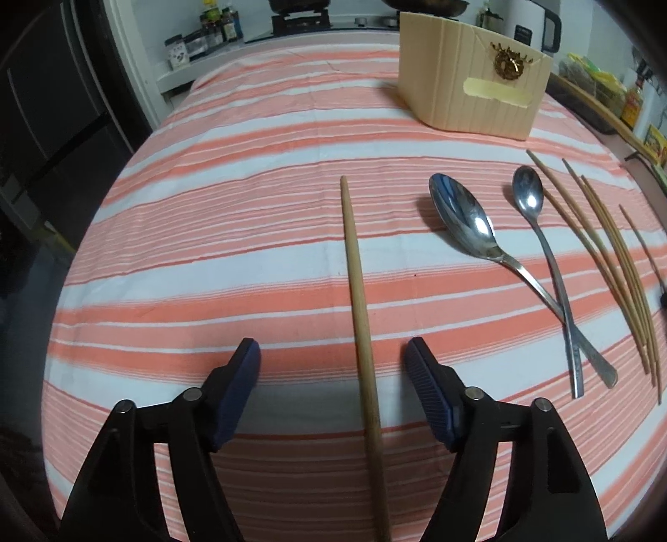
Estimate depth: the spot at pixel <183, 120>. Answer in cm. Approximately 29.9 centimetres.
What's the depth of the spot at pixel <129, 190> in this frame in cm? 21.8 centimetres from the camera.
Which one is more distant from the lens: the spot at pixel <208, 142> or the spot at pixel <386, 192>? The farther one is the spot at pixel <208, 142>.
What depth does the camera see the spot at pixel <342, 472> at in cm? It's 9.0 centimetres away.
